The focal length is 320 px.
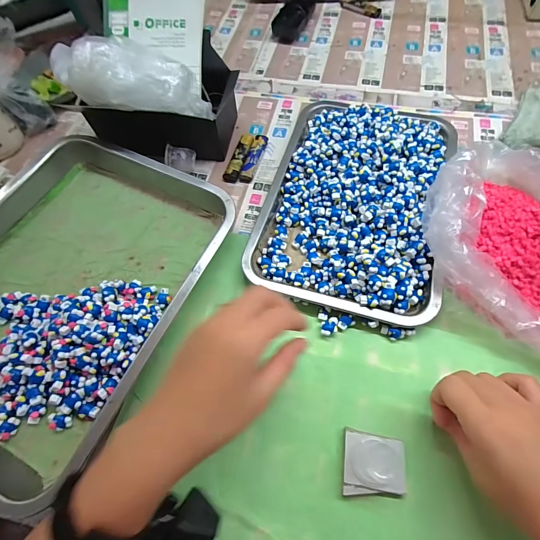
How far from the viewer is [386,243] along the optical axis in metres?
0.35

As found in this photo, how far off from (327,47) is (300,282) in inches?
18.43

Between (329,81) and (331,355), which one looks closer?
(331,355)

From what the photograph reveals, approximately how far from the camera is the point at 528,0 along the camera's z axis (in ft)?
1.84

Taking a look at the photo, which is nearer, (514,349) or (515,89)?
(514,349)

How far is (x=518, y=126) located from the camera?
0.44 meters

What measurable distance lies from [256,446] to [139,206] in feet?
1.04

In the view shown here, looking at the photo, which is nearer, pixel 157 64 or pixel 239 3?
pixel 157 64

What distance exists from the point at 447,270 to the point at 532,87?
15.53 inches

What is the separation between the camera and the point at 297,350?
25.0 cm

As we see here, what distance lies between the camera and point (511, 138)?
0.42 metres

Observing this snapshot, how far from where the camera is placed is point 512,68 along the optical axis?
50.7 cm

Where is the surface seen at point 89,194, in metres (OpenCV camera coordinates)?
(-0.237, -0.099, 0.422)

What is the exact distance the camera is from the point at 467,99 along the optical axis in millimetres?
482

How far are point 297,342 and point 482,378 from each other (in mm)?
155

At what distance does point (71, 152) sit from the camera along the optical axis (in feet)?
1.35

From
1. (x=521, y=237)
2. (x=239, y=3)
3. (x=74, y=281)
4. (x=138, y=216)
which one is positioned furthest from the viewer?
(x=239, y=3)

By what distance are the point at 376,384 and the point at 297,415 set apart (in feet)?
0.27

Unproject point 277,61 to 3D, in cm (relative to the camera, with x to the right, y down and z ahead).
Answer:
(1.3, -36.0, 55.4)

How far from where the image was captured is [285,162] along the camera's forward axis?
1.380 ft

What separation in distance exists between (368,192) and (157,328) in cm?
27.3

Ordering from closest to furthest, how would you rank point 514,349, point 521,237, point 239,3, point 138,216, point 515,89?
1. point 514,349
2. point 521,237
3. point 138,216
4. point 515,89
5. point 239,3

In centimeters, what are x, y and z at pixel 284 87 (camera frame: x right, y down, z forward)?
(2.4, -29.6, 52.0)
